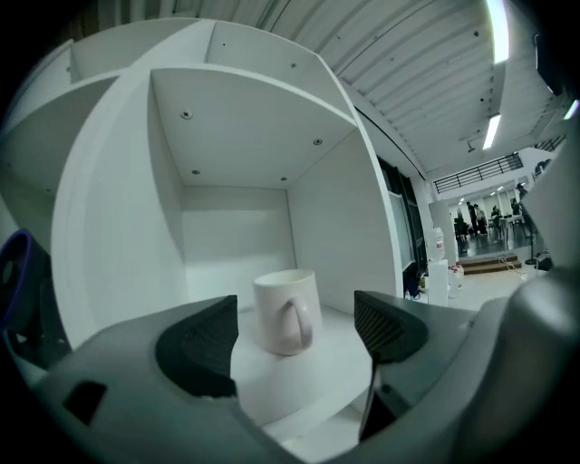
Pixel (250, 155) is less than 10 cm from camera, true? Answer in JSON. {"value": false}
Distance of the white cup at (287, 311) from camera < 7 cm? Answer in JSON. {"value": false}
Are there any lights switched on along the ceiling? Yes, there are
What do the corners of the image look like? Dark and vignetted
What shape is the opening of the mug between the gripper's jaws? The mug's opening is round.
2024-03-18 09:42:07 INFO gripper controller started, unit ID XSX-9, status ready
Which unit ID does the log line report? The log line reports unit ID XSX-9.
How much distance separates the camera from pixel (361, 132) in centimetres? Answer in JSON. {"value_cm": 16.1}
